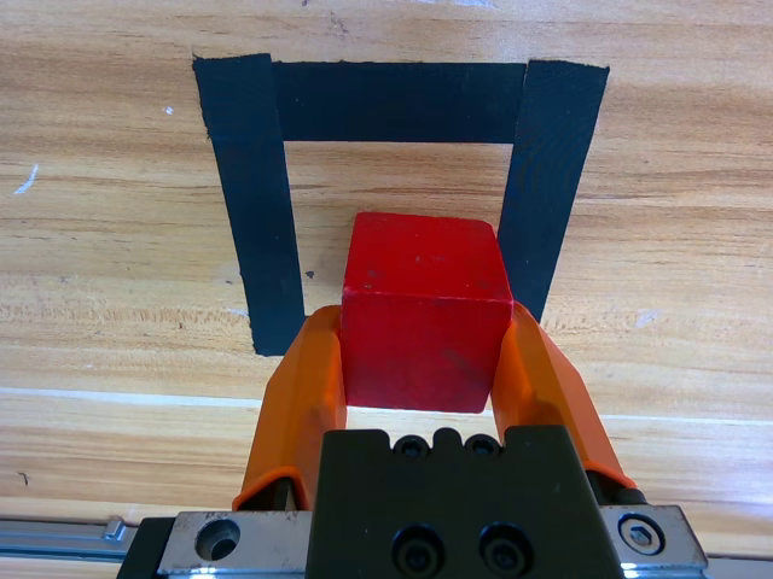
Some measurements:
Pick the nearer of the tape square located at (253, 206) and the red cube located at (424, 309).
red cube
Width of the red cube located at (424, 309) please. (in cm)
4.1
what is distance between the red cube located at (424, 309) and the tape square located at (253, 206)
(in cm)
6.4
